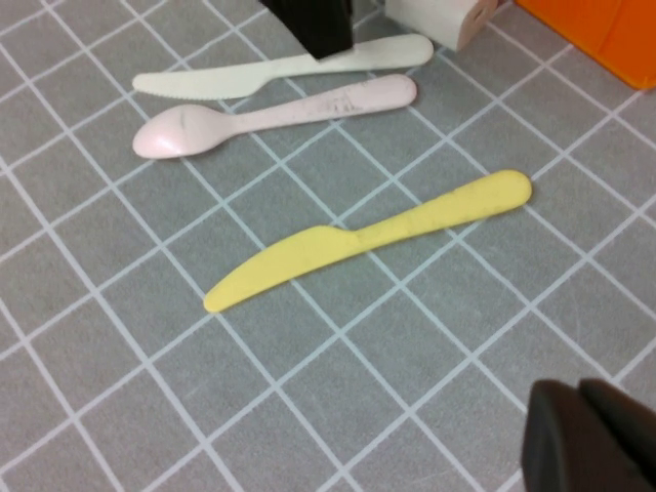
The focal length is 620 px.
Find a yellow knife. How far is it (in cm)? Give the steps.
Position in the image: (305, 251)
Edge pixels: (212, 288), (527, 178)
Apparent size = sqrt((527 - 212)**2 + (288 - 178)**2) = 334 px
Physical size ~ 17.4 cm
Distance = focal length * physical size / apparent size = 620 * 17.4 / 334 = 32.3 cm
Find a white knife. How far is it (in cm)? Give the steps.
Position in the image: (406, 50)
Edge pixels: (145, 92), (434, 49)
Apparent size = sqrt((434 - 145)**2 + (92 - 49)**2) = 292 px
Physical size ~ 17.5 cm
Distance = focal length * physical size / apparent size = 620 * 17.5 / 292 = 37.2 cm
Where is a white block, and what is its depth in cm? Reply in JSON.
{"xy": [449, 21], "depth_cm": 35.8}
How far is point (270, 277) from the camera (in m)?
0.314
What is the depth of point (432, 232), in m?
0.323
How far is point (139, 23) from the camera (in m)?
0.398
